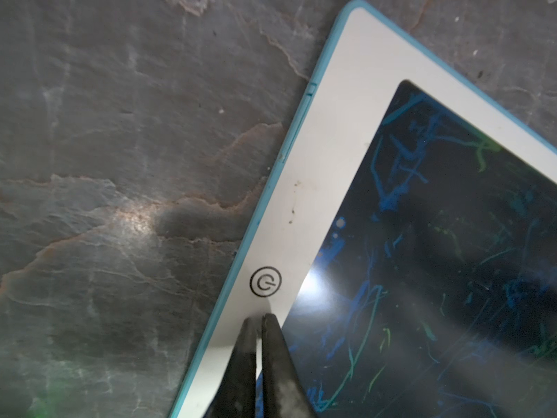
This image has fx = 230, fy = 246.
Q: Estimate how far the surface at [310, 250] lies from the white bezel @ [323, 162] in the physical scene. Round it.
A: Roughly 3 centimeters in a straight line.
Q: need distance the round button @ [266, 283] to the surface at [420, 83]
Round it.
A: Somewhere around 9 centimeters.
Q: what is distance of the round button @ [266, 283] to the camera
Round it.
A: 9 centimeters or so.
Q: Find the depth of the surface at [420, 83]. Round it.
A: Close to 9 centimeters.
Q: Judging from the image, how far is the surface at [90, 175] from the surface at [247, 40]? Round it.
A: 7 centimeters or so.
